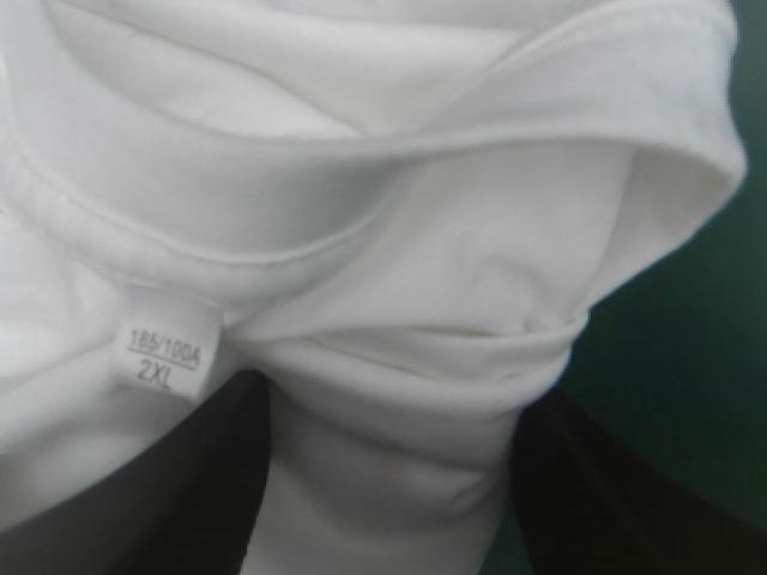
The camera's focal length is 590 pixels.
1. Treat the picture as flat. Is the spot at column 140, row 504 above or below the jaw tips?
Below
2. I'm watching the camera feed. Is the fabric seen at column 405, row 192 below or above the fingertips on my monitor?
Above
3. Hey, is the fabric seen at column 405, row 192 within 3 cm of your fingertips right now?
No
